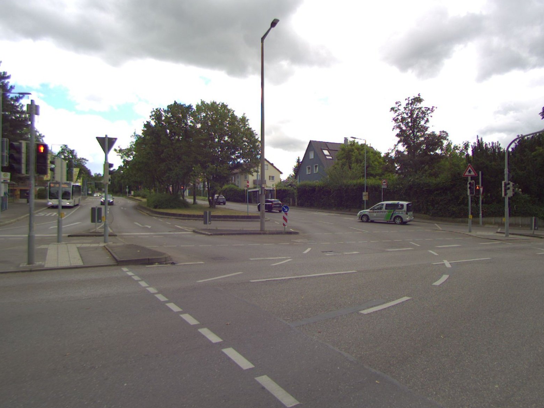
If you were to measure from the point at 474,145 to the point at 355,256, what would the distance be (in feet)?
87.4

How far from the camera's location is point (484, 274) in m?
8.21

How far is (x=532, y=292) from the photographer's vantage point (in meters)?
6.46

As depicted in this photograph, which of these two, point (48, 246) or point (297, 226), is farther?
point (297, 226)

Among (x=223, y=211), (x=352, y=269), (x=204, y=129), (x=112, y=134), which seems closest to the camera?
(x=352, y=269)

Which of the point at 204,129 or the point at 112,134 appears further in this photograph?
the point at 204,129

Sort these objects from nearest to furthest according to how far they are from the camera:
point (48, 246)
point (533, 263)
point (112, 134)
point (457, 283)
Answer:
1. point (457, 283)
2. point (533, 263)
3. point (48, 246)
4. point (112, 134)

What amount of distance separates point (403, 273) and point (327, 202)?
39.8m

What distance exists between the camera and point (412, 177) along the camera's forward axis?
113 ft

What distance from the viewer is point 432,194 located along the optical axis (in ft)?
108

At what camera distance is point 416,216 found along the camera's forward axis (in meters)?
32.8

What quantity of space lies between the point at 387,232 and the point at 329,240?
19.4 ft

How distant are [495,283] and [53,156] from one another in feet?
47.1

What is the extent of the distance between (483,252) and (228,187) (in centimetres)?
6761

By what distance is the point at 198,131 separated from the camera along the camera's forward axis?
3931 cm

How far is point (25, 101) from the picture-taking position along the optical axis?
9021 millimetres

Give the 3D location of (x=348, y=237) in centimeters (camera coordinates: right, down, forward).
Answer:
(378, 161, 1735)

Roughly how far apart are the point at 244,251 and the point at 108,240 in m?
5.84

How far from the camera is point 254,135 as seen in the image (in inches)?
1527

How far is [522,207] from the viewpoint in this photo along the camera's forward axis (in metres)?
29.8

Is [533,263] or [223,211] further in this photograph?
[223,211]

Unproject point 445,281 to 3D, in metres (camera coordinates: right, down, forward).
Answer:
(3.55, 1.53, 7.23)

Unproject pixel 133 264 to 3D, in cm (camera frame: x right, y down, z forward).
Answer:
(-366, 153, 896)
